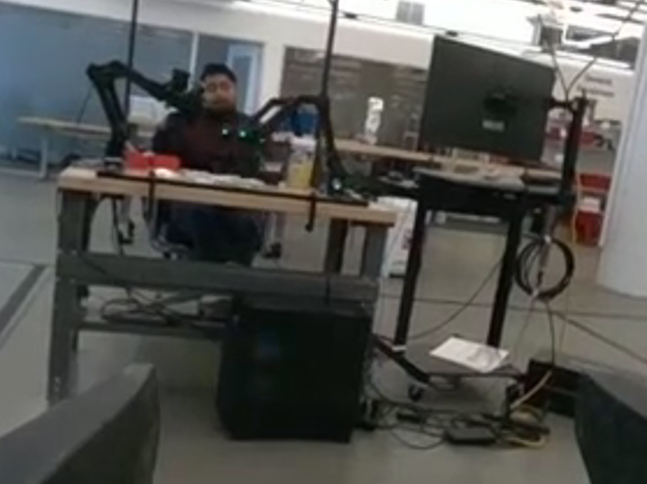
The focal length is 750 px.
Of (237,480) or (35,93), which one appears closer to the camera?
(237,480)

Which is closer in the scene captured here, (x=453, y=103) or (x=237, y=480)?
(x=237, y=480)

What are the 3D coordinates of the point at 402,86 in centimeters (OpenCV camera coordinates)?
(49.2, -97.7, 479.5)

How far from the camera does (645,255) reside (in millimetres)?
4403

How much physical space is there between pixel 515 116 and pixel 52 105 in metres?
3.466

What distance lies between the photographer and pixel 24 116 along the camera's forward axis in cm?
496.5

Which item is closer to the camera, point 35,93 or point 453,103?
point 453,103

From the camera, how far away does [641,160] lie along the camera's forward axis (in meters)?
4.328

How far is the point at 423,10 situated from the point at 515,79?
8.443 feet

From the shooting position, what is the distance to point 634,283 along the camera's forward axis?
174.05 inches

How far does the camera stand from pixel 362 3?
4.935 meters

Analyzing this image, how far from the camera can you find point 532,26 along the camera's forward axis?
5080mm

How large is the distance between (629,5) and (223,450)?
430.2 centimetres

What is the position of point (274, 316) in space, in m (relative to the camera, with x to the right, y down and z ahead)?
(-0.139, 0.209, 2.102)

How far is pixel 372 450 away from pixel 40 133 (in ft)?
12.244

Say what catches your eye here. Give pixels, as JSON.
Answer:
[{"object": "desk", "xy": [228, 200]}]

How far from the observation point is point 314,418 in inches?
85.91

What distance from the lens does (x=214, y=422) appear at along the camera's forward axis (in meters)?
2.193
